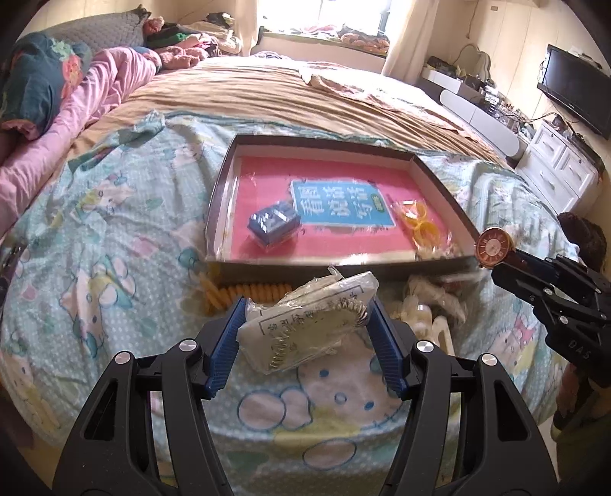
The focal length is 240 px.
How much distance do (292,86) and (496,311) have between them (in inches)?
32.83

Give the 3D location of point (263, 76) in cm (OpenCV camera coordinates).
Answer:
(-16.9, -68.3, 77.7)

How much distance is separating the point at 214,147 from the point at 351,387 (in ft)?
1.211

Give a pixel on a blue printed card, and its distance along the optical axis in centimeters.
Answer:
(339,206), 27.8 centimeters

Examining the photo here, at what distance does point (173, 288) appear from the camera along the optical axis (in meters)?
0.178

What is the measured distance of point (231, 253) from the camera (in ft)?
0.697

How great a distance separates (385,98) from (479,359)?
3.303 ft

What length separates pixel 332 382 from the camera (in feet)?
0.493

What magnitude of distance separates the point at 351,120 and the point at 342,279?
0.519 metres

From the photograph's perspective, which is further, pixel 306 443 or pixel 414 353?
pixel 306 443

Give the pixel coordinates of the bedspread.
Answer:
(114,267)

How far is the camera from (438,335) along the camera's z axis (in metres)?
0.167

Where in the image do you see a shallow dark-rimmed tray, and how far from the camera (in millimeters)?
(225, 190), 250 millimeters

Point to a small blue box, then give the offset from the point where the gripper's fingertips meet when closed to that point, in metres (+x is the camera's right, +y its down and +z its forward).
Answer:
(273,225), offset (-0.028, -0.051, 0.079)

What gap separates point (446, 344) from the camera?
15.7 cm

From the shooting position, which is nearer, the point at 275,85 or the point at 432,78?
the point at 275,85

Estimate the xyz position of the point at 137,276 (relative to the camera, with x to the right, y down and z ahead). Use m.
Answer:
(-0.155, 0.030, 0.176)

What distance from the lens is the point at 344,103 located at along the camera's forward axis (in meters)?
0.620

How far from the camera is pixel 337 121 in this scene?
1.660 feet

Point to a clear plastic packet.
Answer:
[305, 324]

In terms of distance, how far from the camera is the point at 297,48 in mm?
1973

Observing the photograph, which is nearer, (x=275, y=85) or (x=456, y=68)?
(x=275, y=85)
